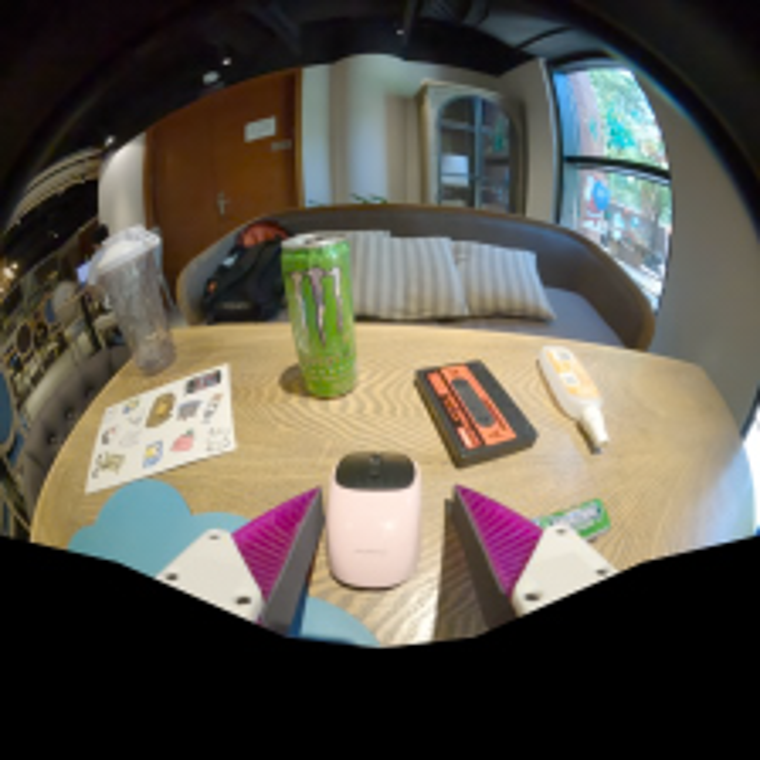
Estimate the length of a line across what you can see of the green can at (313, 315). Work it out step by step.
True size ≈ 5.3 cm
Edge pixels: (288, 317), (349, 313)
Size in pixels = √((349 - 288)² + (317 - 313)²) = 61 px
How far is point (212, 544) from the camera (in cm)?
8.5
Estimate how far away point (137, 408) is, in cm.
27.9
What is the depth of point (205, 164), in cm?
200.7
